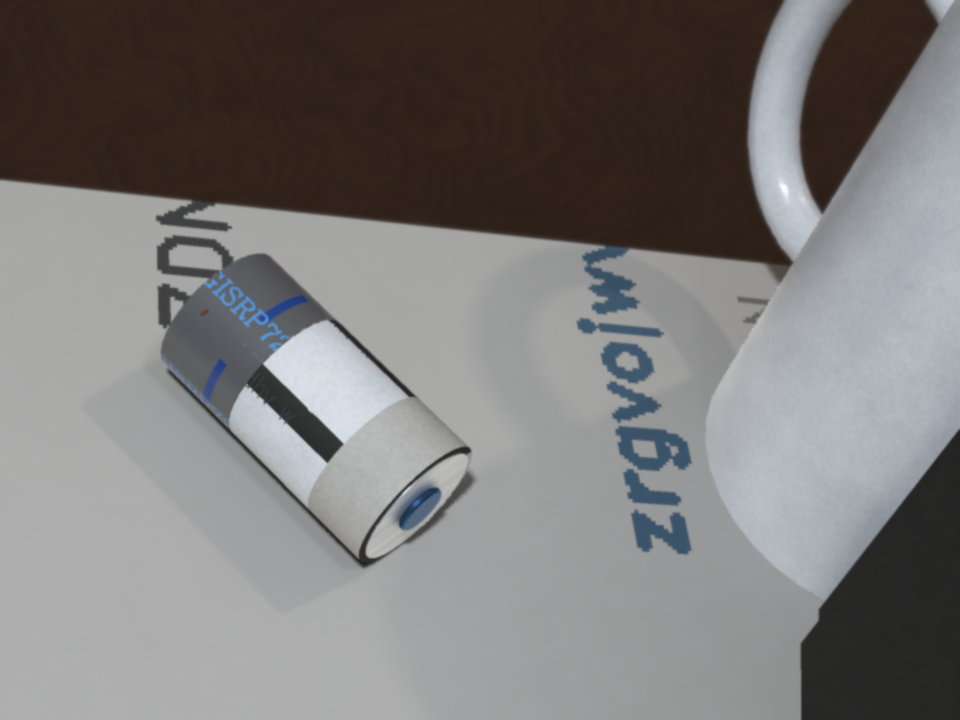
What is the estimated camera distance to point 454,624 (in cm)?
34.1

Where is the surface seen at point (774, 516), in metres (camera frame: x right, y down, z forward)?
(0.052, 0.028, 0.363)

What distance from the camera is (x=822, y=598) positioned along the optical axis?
0.37 meters

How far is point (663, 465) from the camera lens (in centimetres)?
37.6

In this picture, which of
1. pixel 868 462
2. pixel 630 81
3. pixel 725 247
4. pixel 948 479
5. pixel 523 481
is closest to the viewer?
pixel 948 479

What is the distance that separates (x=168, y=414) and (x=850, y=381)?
0.380 ft

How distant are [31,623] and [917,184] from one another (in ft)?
0.50

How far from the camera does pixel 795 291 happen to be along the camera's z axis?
352 mm

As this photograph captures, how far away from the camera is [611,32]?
2.232ft

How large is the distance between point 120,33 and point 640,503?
1.139 feet

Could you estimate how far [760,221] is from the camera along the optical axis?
0.77 meters

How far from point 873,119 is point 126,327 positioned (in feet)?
1.41

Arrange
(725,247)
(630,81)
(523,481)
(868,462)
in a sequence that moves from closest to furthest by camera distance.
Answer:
(868,462) → (523,481) → (630,81) → (725,247)

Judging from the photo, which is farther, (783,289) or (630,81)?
(630,81)

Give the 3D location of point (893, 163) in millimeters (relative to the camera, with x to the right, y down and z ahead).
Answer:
(65, -31, 321)

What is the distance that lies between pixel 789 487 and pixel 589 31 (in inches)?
13.70

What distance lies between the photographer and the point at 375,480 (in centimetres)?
32.7

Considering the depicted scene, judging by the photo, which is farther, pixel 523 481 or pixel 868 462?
pixel 523 481

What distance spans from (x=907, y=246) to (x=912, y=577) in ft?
0.17

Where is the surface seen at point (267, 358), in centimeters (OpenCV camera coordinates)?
(-3.5, 0.0, 33.4)

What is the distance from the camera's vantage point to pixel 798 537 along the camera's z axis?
0.36 m

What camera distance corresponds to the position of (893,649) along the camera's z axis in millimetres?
318
